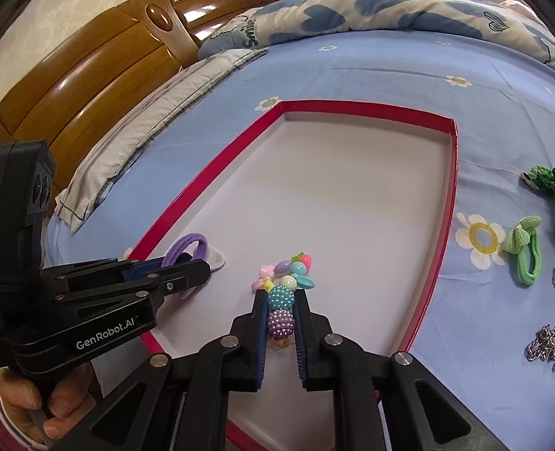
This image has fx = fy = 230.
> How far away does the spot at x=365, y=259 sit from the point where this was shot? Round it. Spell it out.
Five inches
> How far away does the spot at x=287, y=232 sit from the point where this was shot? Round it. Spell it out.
Seven inches
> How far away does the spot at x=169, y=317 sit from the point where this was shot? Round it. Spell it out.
Six inches
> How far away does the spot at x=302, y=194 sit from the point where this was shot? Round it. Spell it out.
Eight inches
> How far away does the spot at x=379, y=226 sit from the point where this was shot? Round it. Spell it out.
Six inches
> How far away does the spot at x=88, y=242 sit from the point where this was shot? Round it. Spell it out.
Twelve inches
